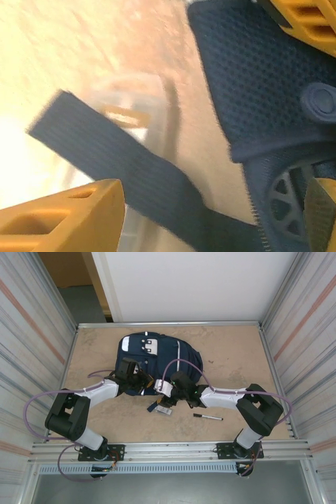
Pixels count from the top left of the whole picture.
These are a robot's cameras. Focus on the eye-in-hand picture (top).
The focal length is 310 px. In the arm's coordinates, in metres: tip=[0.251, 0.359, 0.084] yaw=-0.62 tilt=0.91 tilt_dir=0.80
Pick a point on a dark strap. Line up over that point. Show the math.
Dark strap: pixel (121, 154)
Going straight down, the gripper lands at: (195, 203)
Offset right in the image ≈ -0.034 m
Offset up in the image ≈ 0.018 m
Image right, in the arm's axes = (cos(yaw), sin(yaw)) = (cos(-0.62), sin(-0.62)) = (0.814, -0.581)
Image up, in the arm's axes = (-sin(yaw), cos(yaw)) = (0.581, 0.814)
Move = offset right × image right + offset up × image up = -0.034 × (0.814, -0.581) + 0.018 × (0.581, 0.814) = (-0.017, 0.034) m
Target = tip + move = (0.251, 0.359) + (-0.017, 0.034) = (0.234, 0.393) m
Distance to move = √((-0.017)² + 0.034²) = 0.038 m
Lined up already (within 0.02 m)? 0.038 ≥ 0.02, so no
